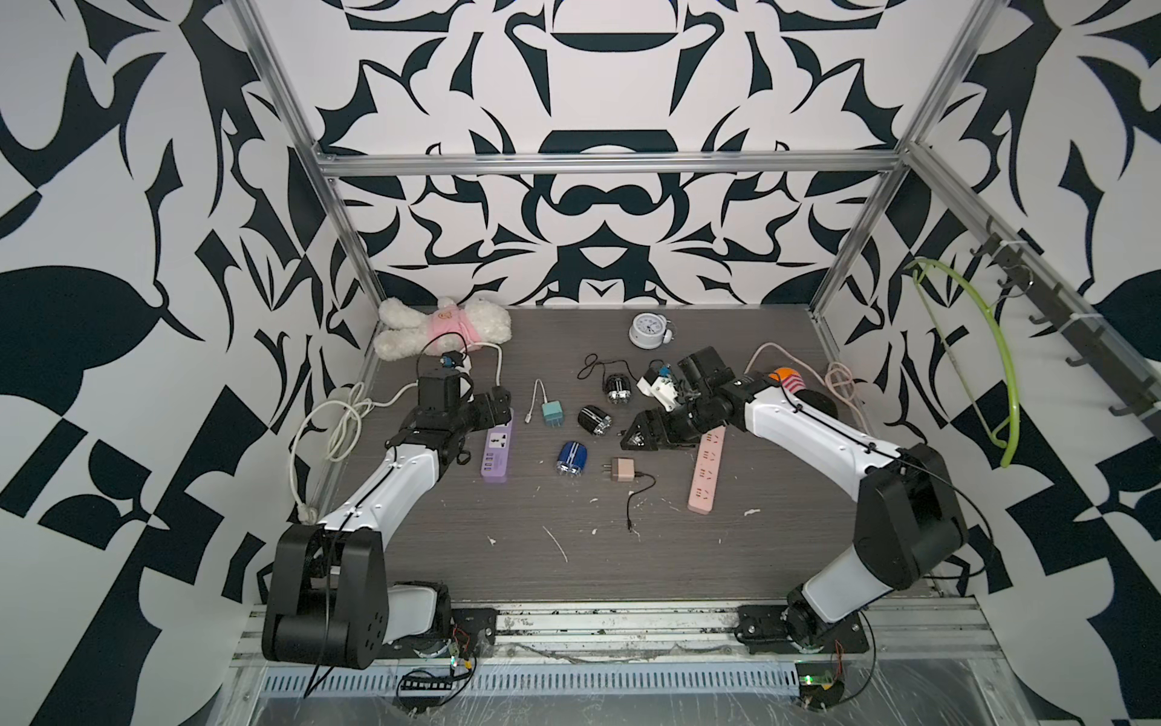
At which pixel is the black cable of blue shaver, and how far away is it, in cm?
(638, 473), 92.1 cm
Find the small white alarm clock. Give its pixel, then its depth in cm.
(647, 331), 112.4 cm
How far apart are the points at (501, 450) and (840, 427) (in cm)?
62.2
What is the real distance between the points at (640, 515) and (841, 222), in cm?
81.8
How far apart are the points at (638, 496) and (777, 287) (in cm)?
69.4
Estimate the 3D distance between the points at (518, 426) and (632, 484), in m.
0.272
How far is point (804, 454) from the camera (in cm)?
55.4
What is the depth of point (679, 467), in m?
0.917
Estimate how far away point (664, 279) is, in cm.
121.2
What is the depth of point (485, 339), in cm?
106.9
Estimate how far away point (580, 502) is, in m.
0.900
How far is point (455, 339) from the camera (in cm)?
102.9
